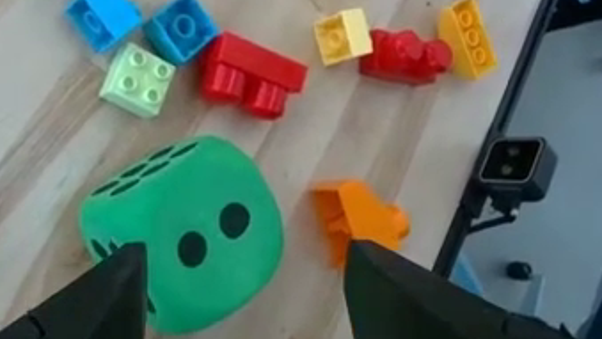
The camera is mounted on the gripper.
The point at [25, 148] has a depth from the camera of 29.2 centimetres.
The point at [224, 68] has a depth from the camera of 34.2 centimetres.
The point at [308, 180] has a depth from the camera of 41.0 centimetres.
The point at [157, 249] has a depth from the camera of 25.6 centimetres.
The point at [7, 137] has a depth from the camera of 28.6 centimetres.
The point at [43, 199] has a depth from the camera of 29.7 centimetres.
